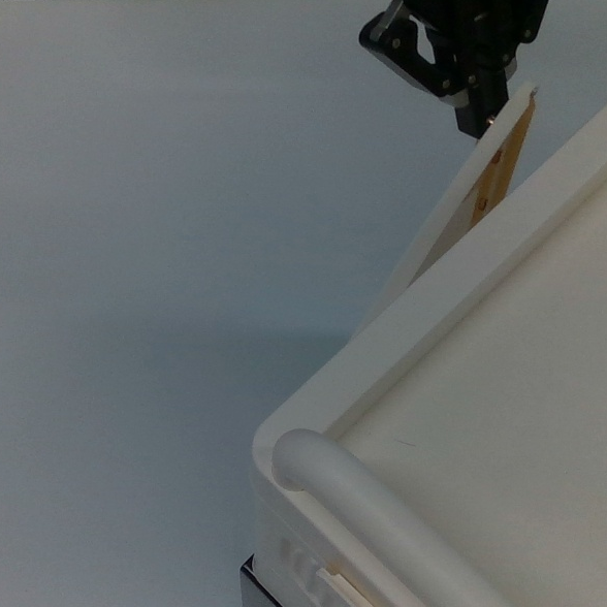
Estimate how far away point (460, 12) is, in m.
0.511
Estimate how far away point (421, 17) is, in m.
0.523
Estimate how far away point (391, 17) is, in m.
0.506
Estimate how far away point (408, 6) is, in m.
0.508
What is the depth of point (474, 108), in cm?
56.2
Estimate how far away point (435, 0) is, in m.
0.507
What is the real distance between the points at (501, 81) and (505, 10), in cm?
4.5
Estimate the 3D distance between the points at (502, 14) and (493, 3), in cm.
1.0
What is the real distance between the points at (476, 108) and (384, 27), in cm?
8.7
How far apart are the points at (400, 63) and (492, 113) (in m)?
0.085
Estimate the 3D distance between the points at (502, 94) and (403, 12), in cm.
9.3
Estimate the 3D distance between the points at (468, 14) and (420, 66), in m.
0.038
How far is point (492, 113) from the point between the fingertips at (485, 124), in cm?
0.8
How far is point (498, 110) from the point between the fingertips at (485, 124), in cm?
1.2
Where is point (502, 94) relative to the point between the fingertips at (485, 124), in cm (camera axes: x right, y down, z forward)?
0.6, -1.4, -2.0
